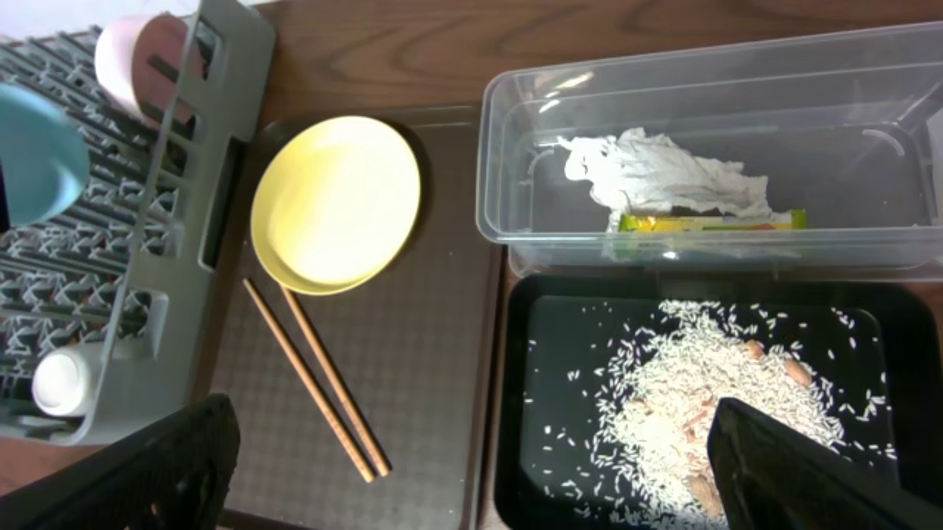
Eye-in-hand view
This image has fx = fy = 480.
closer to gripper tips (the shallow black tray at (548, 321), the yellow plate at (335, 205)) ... The shallow black tray.
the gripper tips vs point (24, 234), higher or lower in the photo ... Lower.
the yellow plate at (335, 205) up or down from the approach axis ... Down.
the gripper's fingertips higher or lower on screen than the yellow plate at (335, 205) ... Lower.
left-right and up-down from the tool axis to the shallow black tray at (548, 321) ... Right 65 mm, then down 137 mm.
